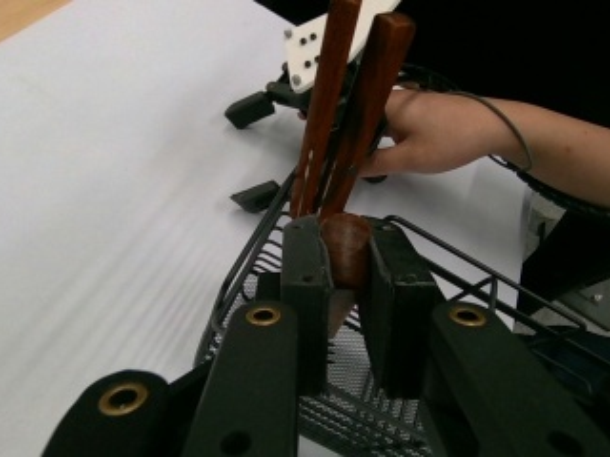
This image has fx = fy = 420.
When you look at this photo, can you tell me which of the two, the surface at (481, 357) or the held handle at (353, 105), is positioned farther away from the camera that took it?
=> The held handle at (353, 105)
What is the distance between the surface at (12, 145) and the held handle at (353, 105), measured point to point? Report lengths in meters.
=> About 0.270 m
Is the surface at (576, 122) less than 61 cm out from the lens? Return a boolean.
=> True
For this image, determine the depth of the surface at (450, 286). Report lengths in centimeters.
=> About 37.3 cm
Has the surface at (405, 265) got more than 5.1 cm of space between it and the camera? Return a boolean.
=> True
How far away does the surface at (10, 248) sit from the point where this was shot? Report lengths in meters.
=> About 0.267 m
